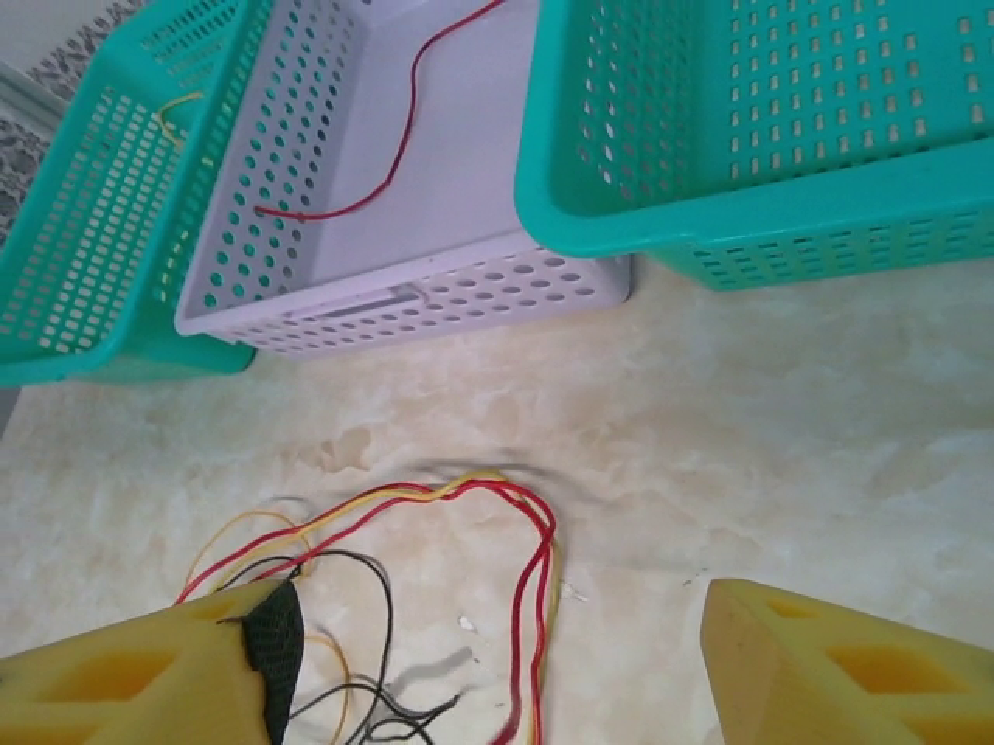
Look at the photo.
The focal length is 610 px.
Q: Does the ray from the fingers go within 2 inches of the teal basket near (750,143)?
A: No.
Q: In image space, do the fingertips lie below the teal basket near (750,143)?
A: Yes.
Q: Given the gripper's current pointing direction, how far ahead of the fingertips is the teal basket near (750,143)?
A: 23.5 centimeters.
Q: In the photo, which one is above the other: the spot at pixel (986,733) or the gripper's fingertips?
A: The gripper's fingertips.
